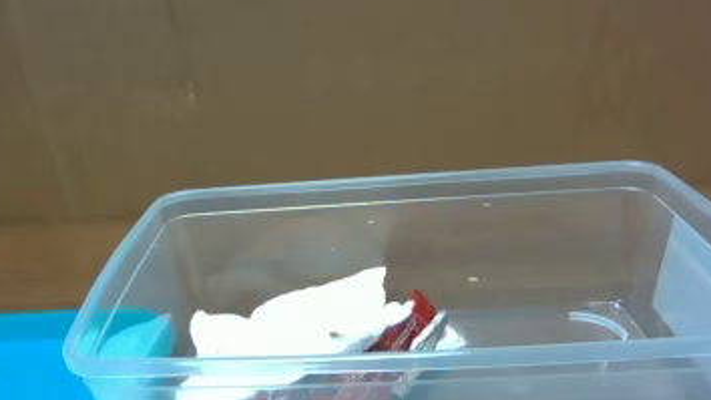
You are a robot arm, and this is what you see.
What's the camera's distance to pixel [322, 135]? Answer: 24.1 in
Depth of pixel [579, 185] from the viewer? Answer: 16.9 in
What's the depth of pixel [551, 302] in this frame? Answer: 17.9 in
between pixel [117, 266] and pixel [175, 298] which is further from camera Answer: pixel [175, 298]
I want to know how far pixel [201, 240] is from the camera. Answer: 17.0 in
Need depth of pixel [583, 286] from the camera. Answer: 17.8 in
